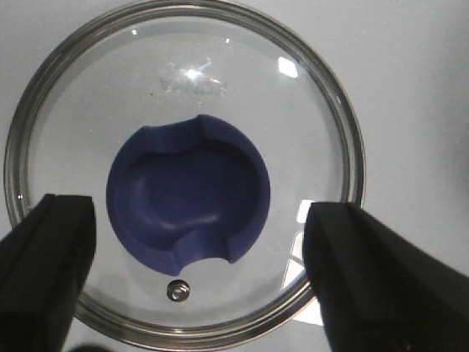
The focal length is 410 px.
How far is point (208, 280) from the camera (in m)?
0.212
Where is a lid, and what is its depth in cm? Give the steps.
Location: (159, 61)
Edges: (86, 24), (290, 317)
Span in the image = sqrt((290 - 86)^2 + (317 - 24)^2) = 357 px
Actual span ≈ 17.8 cm
Depth = focal length * actual span / span in the image = 410 * 17.8 / 357 = 20.4 cm
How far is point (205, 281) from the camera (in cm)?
21.2
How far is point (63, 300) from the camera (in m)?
0.081
